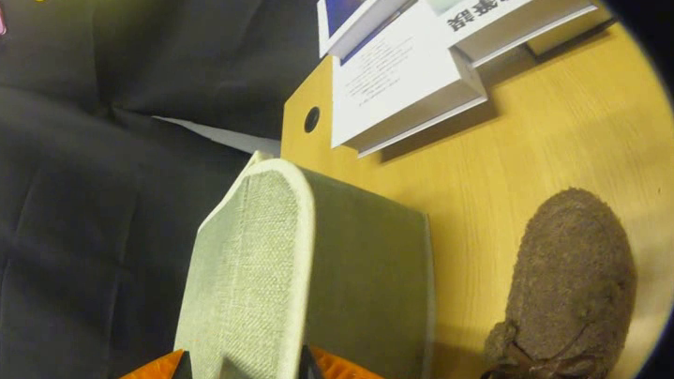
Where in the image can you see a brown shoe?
(568,290)

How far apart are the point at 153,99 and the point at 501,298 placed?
1.05 m

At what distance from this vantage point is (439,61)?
0.716 feet

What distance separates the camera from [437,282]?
262 millimetres

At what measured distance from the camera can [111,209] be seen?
77.9cm

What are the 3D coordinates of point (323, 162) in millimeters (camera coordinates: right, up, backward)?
(-21, 52, -522)

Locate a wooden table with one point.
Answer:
[574,129]

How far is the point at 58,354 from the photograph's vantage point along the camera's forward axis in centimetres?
52.0

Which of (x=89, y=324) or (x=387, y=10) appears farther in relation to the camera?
(x=89, y=324)

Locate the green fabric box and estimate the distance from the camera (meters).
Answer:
(377, 280), 0.210 meters

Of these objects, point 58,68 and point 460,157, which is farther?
point 58,68

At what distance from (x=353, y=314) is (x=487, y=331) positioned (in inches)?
4.63

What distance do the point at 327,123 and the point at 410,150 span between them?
24.1 cm

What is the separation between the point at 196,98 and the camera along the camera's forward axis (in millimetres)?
842

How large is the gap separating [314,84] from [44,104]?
99.7 centimetres

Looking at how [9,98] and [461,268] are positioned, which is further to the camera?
[9,98]

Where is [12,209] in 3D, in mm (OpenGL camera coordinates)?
(-1029, -32, -580)

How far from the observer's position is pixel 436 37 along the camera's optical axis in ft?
0.73

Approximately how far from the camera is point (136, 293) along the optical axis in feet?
2.45

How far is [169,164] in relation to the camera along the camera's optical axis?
0.92 metres
